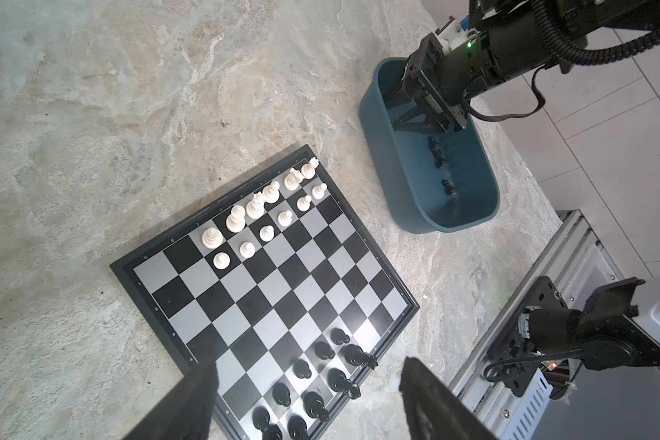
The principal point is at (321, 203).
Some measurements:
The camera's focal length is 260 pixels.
<question>where's the black chessman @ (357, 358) relative to the fingertips? xyz in metres, axes x forward, y left, z up</question>
<answer>(0.197, -0.055, -0.091)</answer>
